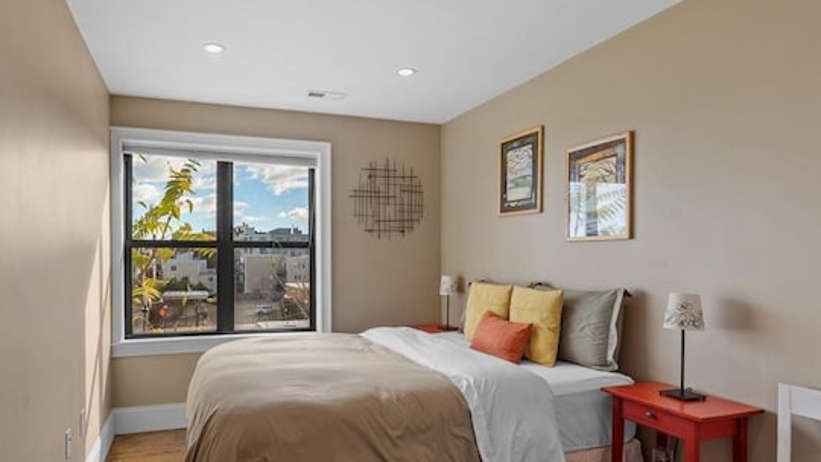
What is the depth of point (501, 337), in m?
3.055
